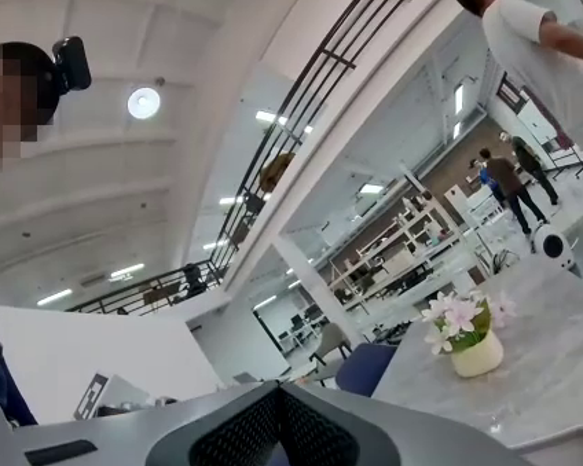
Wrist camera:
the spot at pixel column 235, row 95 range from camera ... 3.73 meters.
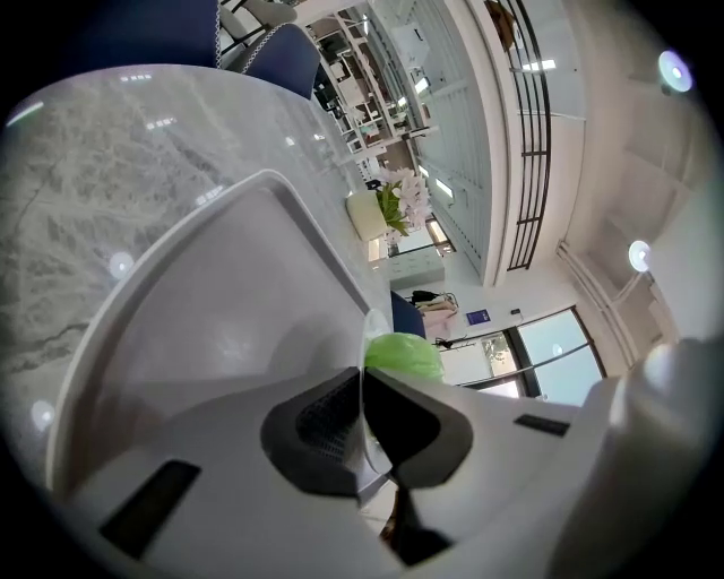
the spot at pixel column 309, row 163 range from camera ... 0.26 meters.
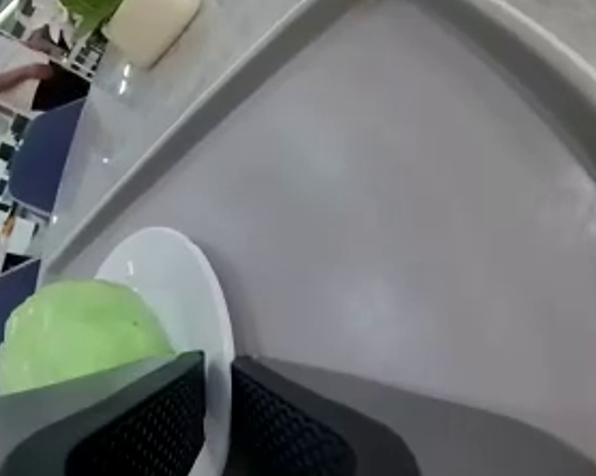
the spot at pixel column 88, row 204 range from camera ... 0.33 meters.
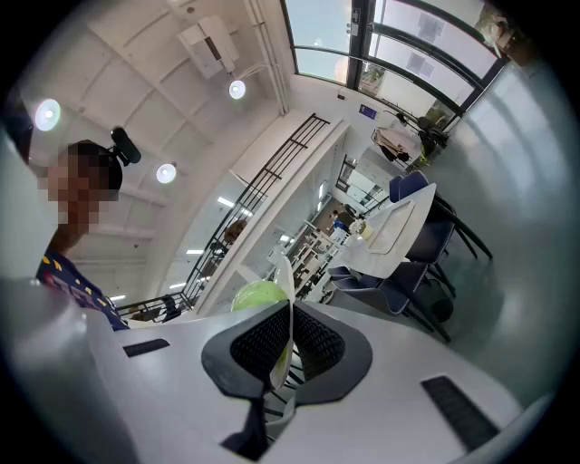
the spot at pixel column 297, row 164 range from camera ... 3.47 meters.
